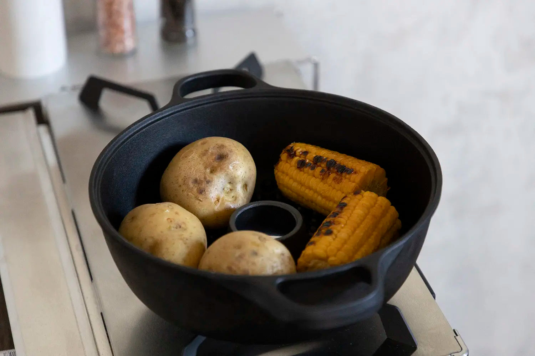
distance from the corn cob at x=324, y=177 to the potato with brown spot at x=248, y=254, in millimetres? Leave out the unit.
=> 147
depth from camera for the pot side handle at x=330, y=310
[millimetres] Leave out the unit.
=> 543
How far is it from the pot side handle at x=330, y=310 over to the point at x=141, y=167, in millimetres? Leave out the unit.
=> 250
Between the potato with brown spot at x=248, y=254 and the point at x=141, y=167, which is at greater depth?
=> point at x=141, y=167
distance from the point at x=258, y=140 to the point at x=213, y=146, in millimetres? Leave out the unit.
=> 75
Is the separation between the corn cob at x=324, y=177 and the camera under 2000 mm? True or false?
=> True
